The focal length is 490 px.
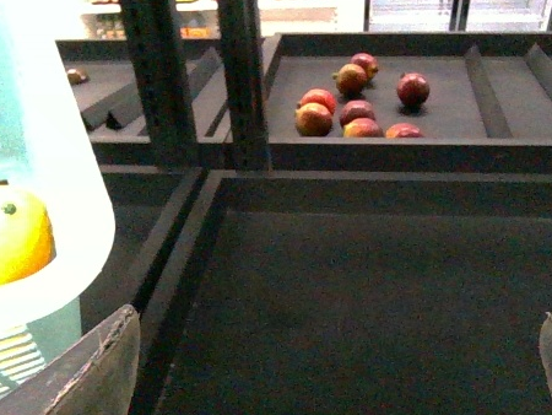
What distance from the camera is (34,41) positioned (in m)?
0.267

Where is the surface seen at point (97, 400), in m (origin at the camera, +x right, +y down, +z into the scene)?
(-0.030, 0.033, 0.083)

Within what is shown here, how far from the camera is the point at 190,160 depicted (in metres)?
0.760

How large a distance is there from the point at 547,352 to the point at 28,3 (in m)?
0.316

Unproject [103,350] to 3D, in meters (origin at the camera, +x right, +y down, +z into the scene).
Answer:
(-0.029, 0.024, 0.084)

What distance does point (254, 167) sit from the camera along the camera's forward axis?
0.809m

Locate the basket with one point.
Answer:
(30, 65)

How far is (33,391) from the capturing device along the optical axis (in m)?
0.075

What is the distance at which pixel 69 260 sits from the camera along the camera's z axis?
0.639 ft

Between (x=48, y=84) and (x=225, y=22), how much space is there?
0.452 meters

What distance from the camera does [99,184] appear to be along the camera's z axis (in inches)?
8.76

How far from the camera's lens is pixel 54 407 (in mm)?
72

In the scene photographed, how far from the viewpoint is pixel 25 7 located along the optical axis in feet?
0.956
